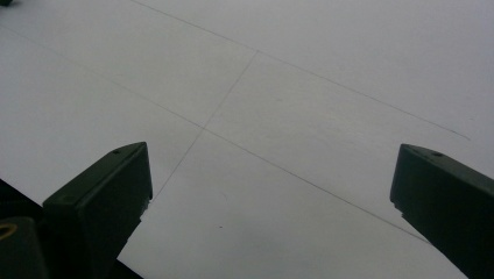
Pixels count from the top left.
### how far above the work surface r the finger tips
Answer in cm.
About 7.8 centimetres

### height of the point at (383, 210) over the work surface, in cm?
About 0.0 centimetres

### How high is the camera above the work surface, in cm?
About 18.5 centimetres

